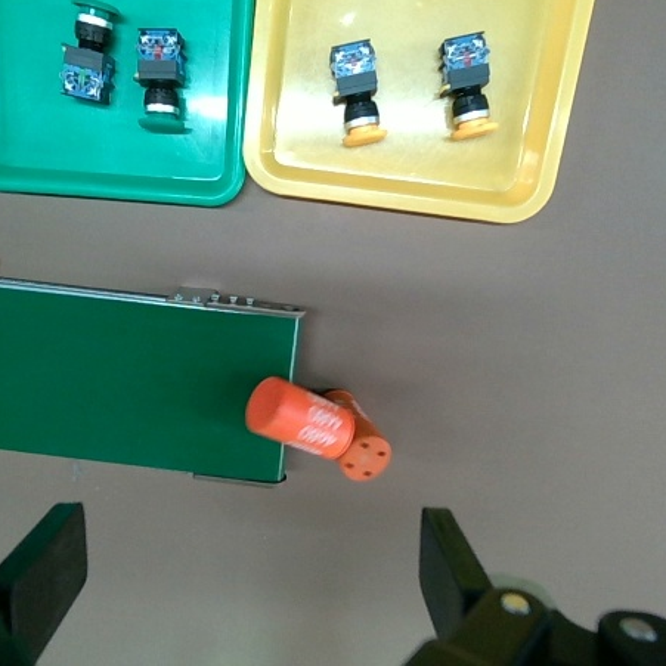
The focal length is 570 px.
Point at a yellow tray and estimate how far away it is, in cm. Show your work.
Pixel: (316, 2)
Opposite edges: (251, 62), (573, 92)
Size in pixels = √((573 − 251)² + (92 − 62)²) = 323 px
Physical size ≈ 26.6 cm
Depth = focal length × physical size ÷ size in pixels = 570 × 26.6 ÷ 323 = 46.9 cm
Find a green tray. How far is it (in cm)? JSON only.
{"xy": [28, 138], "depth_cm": 51.5}
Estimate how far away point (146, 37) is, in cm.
46.4
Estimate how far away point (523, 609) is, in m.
0.101
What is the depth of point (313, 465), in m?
0.575
